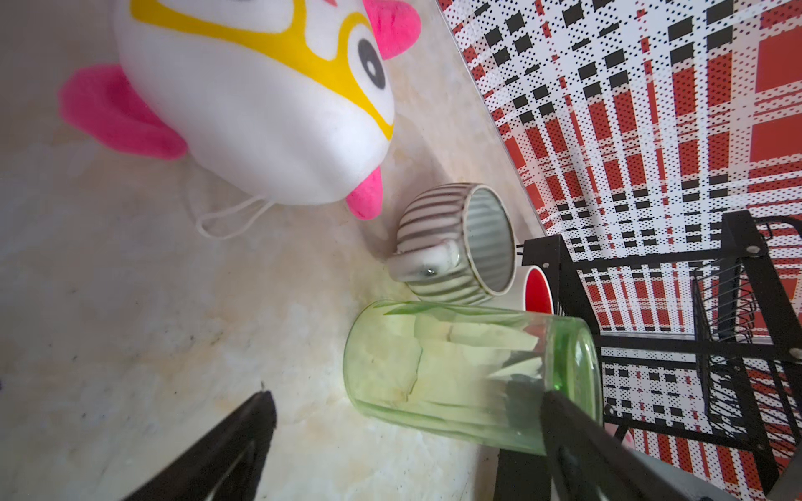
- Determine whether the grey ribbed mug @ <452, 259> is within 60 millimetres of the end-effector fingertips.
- no
